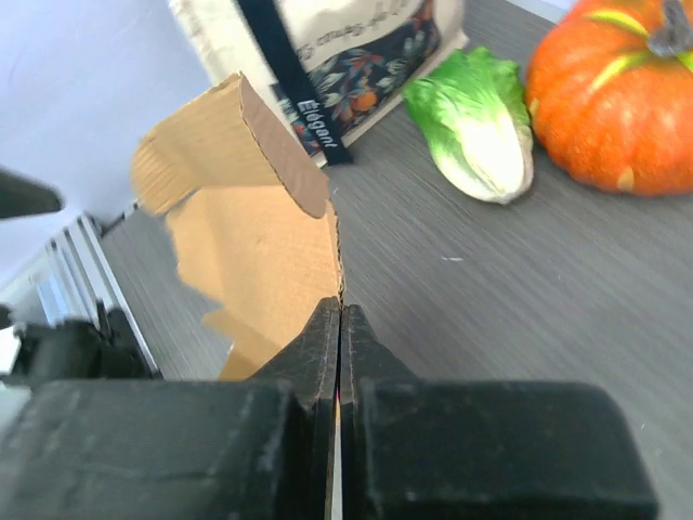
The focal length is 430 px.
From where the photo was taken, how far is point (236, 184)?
23.7 cm

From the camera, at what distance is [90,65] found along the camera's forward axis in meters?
0.58

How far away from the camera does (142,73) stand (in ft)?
2.04

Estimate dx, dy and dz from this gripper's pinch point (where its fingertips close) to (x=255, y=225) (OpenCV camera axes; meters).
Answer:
(-0.048, -0.036, 0.083)

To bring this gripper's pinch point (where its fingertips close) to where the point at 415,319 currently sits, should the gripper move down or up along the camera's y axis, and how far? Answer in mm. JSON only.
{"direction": "down", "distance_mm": 48}

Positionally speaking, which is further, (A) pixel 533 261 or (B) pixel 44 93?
(B) pixel 44 93

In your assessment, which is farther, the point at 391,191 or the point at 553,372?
the point at 391,191

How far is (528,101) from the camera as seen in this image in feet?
1.45

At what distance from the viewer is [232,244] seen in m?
0.26

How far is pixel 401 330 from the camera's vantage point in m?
0.47

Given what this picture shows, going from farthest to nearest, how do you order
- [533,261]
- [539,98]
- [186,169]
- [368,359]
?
[533,261] > [539,98] > [186,169] > [368,359]

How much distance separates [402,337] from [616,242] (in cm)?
24.3

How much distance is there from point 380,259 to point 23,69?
51.6 cm

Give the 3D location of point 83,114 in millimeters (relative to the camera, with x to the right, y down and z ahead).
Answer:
(-387, -213, 614)

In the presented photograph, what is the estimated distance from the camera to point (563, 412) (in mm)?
33

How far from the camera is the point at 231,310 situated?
280 millimetres

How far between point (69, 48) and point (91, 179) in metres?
0.21

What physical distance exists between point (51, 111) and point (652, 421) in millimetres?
798

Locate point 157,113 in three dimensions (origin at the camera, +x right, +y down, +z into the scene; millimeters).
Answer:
(-306, -235, 676)

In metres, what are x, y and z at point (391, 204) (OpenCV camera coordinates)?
(0.054, -0.070, 0.534)

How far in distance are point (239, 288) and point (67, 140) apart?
0.54m

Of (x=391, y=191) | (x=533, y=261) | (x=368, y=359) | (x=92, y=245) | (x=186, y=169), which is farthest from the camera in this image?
(x=92, y=245)

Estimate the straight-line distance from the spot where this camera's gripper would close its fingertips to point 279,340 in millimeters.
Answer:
90

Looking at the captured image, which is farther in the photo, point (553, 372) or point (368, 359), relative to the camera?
point (553, 372)

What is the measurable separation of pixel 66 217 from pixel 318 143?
47.6 cm

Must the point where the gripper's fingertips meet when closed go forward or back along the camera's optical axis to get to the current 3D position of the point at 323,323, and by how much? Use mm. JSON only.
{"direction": "back", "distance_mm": 31}

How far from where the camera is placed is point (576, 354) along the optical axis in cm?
40.8
